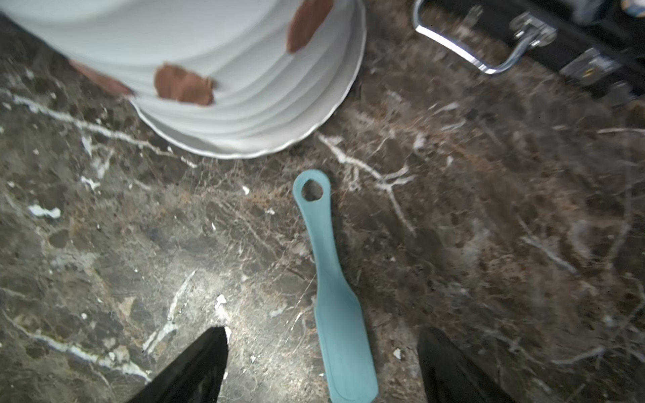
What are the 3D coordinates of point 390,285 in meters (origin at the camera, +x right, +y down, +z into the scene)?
(0.059, 0.060, 0.187)

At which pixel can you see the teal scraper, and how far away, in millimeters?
(324, 250), 185 millimeters

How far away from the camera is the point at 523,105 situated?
20.6 cm

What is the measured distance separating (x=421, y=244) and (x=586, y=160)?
6.41 inches

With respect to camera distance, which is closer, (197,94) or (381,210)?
(197,94)

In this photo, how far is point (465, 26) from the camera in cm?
21.8

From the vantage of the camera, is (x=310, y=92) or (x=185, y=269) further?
(x=185, y=269)

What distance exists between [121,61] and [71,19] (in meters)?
0.016

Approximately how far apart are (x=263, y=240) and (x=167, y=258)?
0.084 metres

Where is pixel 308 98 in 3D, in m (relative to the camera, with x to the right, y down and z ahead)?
(-0.008, -0.072, 0.160)

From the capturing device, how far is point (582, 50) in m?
0.180

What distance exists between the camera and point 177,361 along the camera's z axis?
0.255 ft

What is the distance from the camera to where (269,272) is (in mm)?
190

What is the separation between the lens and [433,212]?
0.195m

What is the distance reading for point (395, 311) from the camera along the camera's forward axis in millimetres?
184

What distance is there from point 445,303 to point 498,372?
0.061m

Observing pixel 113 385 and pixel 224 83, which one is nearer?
pixel 224 83

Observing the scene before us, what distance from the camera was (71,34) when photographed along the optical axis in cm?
8.7
